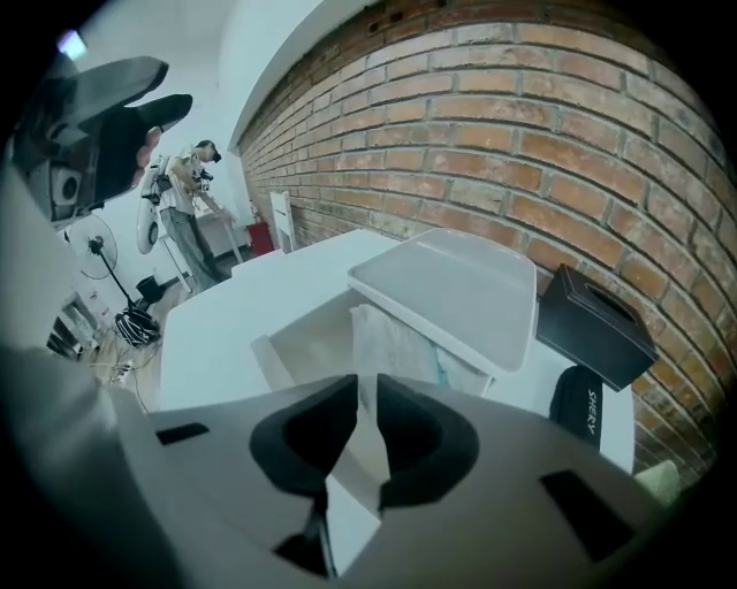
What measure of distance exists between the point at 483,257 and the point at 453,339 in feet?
0.572

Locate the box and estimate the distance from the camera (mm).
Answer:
(302, 334), 162 mm

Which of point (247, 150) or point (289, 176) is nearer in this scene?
point (289, 176)

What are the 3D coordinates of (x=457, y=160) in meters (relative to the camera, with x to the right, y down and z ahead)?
(0.177, -0.258, 0.272)

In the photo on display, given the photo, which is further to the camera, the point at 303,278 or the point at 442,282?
the point at 303,278

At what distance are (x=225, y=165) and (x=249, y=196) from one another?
1.680 ft

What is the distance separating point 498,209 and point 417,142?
0.743ft

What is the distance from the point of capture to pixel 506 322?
136mm

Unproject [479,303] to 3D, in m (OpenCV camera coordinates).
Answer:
(0.113, 0.012, 0.158)

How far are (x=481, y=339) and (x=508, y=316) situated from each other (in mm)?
51

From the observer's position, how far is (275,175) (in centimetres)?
91.7

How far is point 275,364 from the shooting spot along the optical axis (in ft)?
0.409

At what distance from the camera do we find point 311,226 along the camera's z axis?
2.729 ft

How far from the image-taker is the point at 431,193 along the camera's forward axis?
13.70 inches

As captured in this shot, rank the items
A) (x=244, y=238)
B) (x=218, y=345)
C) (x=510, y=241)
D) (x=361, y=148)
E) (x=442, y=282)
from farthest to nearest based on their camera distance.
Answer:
(x=244, y=238), (x=361, y=148), (x=510, y=241), (x=218, y=345), (x=442, y=282)

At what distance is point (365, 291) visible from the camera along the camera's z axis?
17.8cm

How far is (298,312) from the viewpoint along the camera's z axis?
0.264 m

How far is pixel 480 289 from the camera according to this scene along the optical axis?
17.5cm
